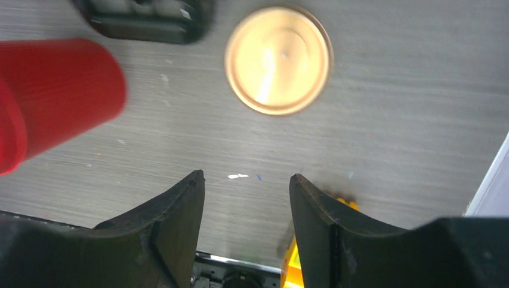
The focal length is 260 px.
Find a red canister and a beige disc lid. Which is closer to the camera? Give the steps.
Red canister: pixel (62, 81), depth: about 23.3 cm
Beige disc lid: pixel (278, 59), depth: about 26.7 cm
Depths: 23.3 < 26.7
Closer to the camera: red canister
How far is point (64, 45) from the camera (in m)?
0.258
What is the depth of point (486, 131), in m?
0.272
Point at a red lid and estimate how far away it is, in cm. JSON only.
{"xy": [13, 129], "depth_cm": 19.3}
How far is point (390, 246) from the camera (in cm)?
4.5
